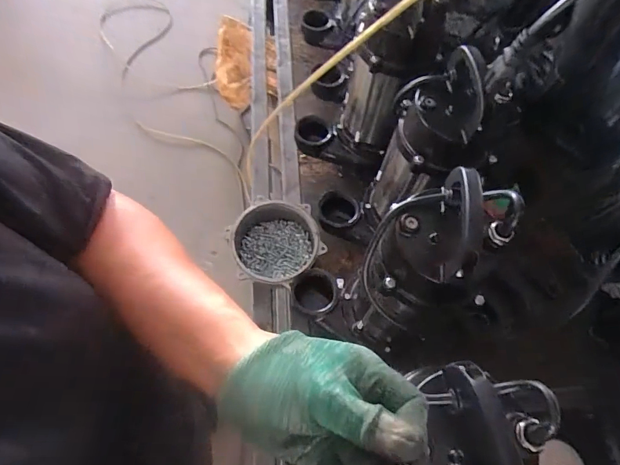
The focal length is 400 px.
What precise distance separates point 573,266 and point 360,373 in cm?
59.7

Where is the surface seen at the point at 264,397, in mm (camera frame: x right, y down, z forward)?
(-29, 103, 248)

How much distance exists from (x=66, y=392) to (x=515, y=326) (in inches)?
28.43

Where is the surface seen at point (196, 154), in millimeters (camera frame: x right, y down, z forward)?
(-592, -408, 2072)

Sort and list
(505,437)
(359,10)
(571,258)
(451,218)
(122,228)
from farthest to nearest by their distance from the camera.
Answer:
(571,258)
(359,10)
(451,218)
(122,228)
(505,437)

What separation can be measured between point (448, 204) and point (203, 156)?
6.032ft

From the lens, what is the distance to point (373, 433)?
0.232 m

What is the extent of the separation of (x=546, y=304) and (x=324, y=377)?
0.621 metres

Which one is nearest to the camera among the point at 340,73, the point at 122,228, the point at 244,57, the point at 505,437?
the point at 505,437

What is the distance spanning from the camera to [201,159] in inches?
81.84

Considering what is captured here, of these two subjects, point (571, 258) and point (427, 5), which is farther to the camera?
point (571, 258)

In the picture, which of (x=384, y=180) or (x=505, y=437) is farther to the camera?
(x=384, y=180)

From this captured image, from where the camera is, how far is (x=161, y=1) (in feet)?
7.122

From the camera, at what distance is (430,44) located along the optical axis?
643 mm

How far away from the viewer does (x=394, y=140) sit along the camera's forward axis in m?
0.611

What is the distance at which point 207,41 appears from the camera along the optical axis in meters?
2.033

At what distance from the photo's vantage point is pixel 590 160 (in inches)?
33.31

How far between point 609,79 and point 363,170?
467mm

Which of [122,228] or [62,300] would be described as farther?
[122,228]

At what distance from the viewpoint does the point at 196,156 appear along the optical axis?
2.079 metres

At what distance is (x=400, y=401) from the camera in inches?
10.15

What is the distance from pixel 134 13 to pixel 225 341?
2511 mm

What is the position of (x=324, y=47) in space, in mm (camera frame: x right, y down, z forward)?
(34, -433, 925)
